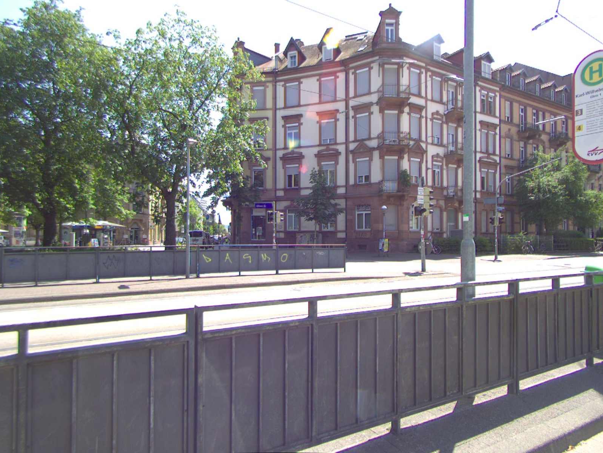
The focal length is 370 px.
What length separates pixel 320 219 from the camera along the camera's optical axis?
28210 mm

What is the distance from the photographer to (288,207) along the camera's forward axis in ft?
114

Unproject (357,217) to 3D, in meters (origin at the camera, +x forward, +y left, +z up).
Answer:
(31.98, -4.72, 0.76)

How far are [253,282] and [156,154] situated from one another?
13.2 m

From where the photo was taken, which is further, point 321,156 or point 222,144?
point 321,156

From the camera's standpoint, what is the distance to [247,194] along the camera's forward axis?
1195 inches

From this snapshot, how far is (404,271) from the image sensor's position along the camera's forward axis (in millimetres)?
13859

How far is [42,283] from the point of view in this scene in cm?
908

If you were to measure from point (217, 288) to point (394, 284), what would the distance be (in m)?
5.11

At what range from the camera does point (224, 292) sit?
9.32 meters

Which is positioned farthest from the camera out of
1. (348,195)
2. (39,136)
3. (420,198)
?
(348,195)

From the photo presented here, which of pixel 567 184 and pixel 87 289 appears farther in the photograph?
pixel 567 184

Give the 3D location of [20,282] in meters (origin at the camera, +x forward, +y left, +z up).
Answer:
(9.40, 7.38, -1.41)

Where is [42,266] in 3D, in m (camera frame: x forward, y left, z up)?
(9.39, 6.78, -1.01)

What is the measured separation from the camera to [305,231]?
107ft

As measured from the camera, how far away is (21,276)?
9122 millimetres

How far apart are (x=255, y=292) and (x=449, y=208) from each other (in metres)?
29.6

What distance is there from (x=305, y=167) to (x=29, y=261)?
2593cm

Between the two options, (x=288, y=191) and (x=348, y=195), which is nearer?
(x=348, y=195)

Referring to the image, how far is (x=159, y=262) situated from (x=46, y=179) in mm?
13657

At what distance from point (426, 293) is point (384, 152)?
898 inches

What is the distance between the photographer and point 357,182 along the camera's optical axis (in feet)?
103

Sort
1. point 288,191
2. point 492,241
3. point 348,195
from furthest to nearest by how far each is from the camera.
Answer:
1. point 288,191
2. point 348,195
3. point 492,241
